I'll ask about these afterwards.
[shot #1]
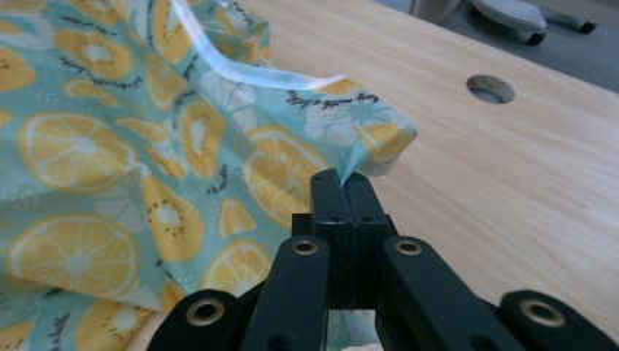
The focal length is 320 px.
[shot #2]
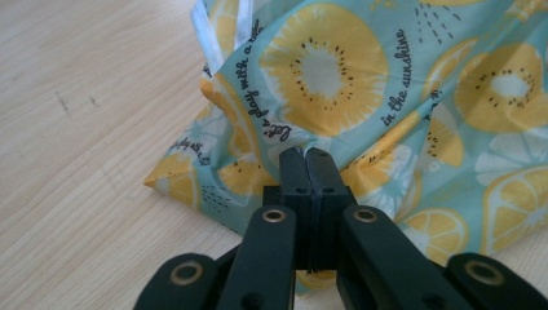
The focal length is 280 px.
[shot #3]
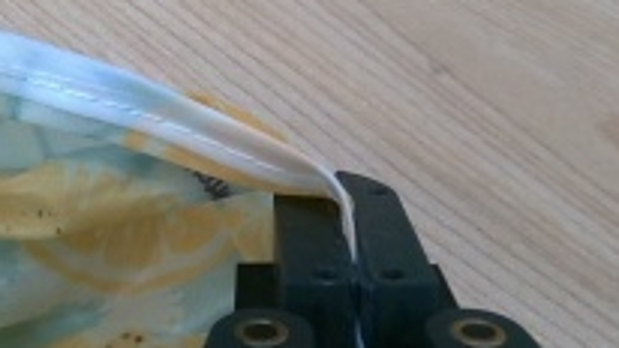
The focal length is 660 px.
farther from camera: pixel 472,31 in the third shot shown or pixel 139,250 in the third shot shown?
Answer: pixel 472,31 in the third shot shown
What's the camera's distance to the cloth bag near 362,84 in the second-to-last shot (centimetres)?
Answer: 13 cm
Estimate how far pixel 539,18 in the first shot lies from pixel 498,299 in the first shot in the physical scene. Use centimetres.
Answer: 177 cm
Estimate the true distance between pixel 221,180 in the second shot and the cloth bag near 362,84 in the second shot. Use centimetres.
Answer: 8 cm
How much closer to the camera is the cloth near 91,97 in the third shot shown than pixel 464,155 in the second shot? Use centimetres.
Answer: 2 cm
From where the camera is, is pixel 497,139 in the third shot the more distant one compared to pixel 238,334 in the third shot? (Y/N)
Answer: Y
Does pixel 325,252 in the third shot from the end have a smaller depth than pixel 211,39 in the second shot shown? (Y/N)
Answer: Y
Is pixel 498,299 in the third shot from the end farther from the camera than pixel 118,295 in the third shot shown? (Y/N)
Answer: Y
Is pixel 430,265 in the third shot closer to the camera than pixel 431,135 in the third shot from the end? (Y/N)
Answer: Y
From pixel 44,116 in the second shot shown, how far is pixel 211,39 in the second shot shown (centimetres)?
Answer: 19 cm
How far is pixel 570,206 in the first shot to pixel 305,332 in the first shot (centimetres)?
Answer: 28 cm
